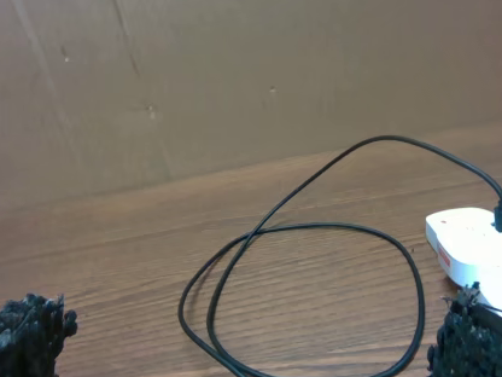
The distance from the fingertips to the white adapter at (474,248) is 25.7 centimeters.
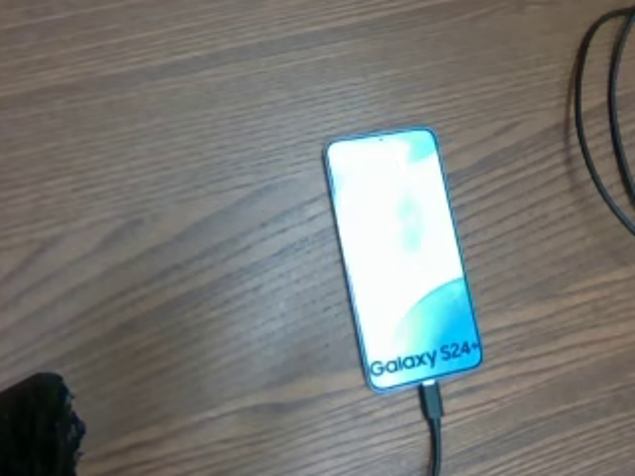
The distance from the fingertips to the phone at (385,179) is 32.1 centimeters.
